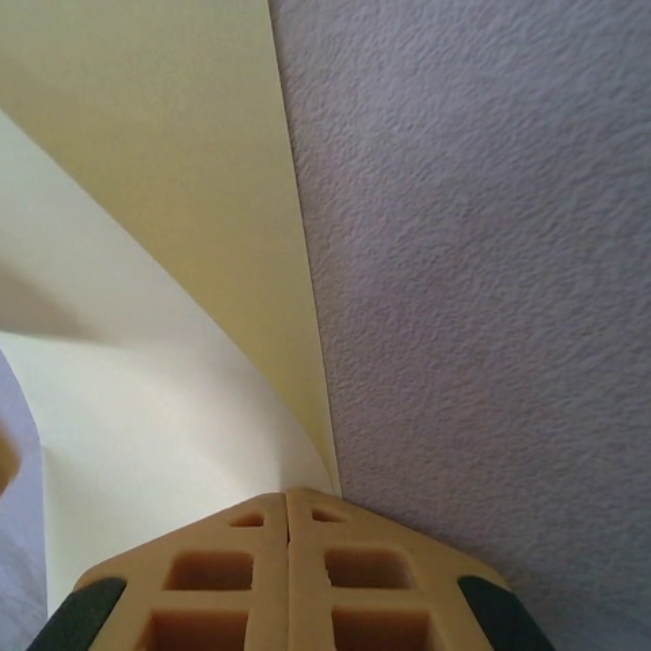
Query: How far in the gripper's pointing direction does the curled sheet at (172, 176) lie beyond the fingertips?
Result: The curled sheet at (172, 176) is 0.2in ahead.
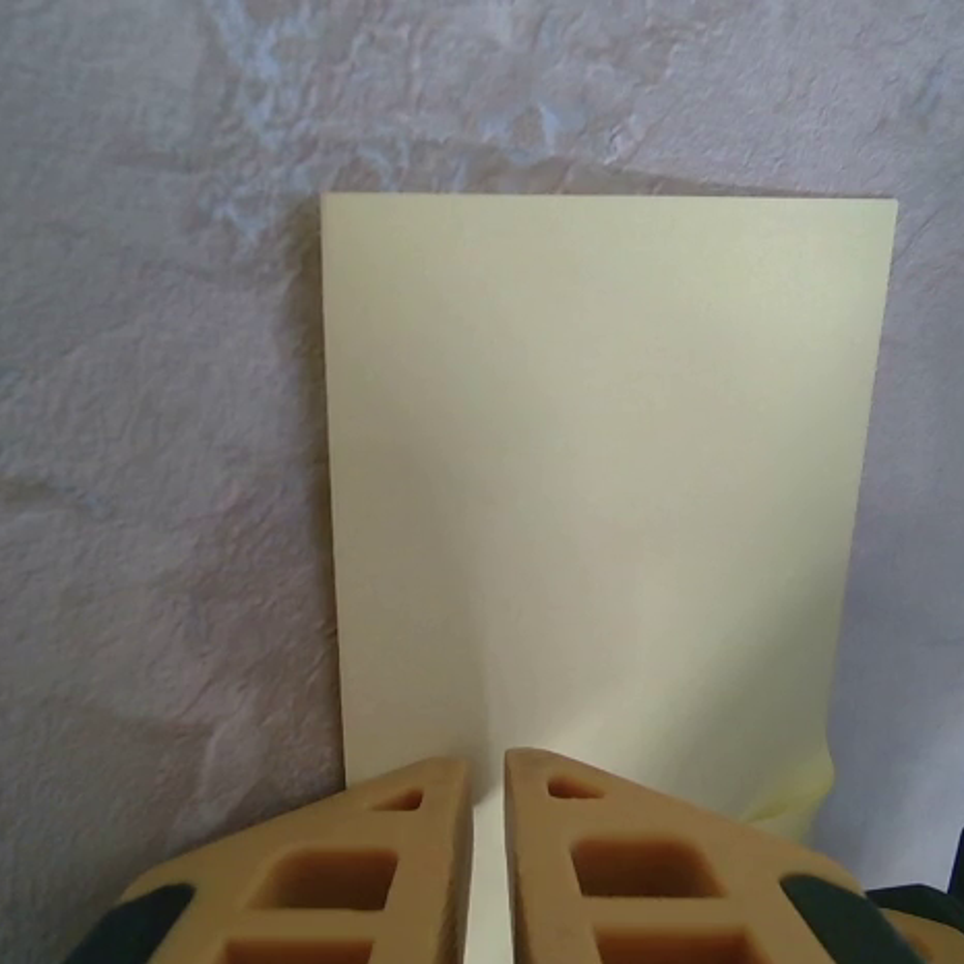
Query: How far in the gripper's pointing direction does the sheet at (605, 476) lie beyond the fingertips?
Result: The sheet at (605, 476) is 0.7in ahead.
